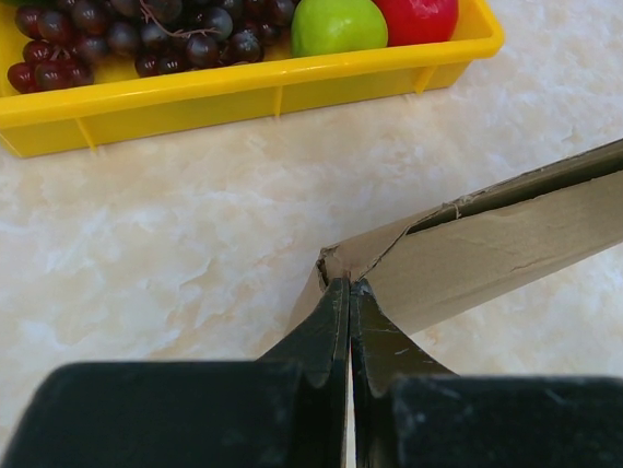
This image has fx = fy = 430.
If a printed copy of the photo were rotated by 180 degrees twice, where would the red fruit at 419,1 be, right or left? Answer: Right.
Would the yellow tray at 125,107 get closer to the centre if the camera's view shifted right? Answer: No.
To centre the red fruit at 419,1 by extending the frame, which side should I extend, left or right? Answer: Right.
